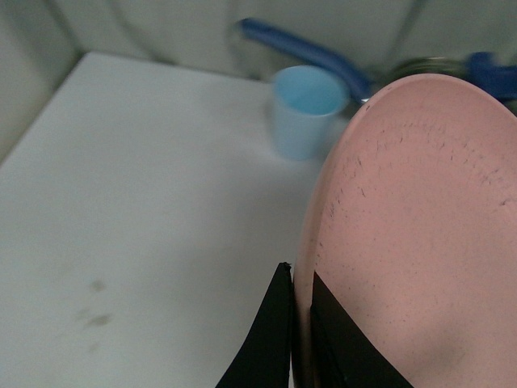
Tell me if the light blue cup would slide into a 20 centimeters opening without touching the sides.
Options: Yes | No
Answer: Yes
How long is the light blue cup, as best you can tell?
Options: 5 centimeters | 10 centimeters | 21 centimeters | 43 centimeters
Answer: 10 centimeters
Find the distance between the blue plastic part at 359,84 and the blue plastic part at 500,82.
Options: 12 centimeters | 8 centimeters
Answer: 12 centimeters
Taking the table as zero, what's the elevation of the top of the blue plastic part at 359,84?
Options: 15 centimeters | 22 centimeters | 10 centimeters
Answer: 10 centimeters
